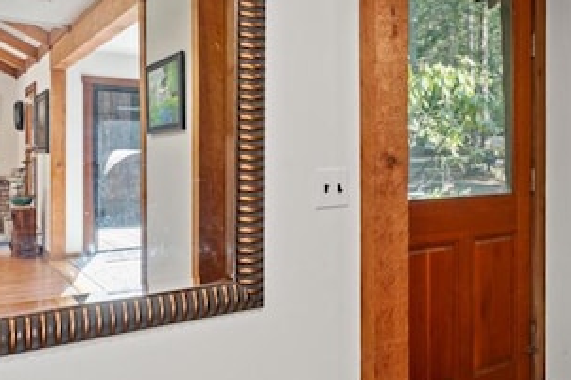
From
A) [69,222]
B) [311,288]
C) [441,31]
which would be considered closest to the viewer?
[69,222]

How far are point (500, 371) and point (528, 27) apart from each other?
1705 millimetres

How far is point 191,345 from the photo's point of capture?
59.6 inches

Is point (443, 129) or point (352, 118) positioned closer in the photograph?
point (352, 118)

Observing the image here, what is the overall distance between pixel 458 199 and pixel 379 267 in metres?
0.83

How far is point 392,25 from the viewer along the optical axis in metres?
1.74

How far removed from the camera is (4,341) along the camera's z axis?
128 cm

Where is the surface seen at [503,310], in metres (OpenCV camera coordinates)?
(1.07, 0.59, 2.56)

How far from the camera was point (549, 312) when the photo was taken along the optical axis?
265cm

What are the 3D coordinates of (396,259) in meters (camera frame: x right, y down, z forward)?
(0.37, 0.23, 1.78)

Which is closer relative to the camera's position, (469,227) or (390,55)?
(390,55)

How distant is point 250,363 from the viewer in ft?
5.24

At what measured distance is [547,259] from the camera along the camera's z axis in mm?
2649

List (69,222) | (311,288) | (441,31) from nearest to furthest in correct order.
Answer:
(69,222) → (311,288) → (441,31)

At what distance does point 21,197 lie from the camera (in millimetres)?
1377

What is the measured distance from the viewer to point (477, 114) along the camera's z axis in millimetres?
2481

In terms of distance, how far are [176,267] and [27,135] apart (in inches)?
18.3

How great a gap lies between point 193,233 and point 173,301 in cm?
19

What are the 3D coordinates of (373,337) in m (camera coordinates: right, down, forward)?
(0.29, 0.48, 1.75)

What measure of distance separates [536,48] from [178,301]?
2.13m

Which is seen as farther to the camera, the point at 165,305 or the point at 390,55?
the point at 390,55

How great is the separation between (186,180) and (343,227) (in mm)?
513

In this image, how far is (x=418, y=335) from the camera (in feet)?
7.52
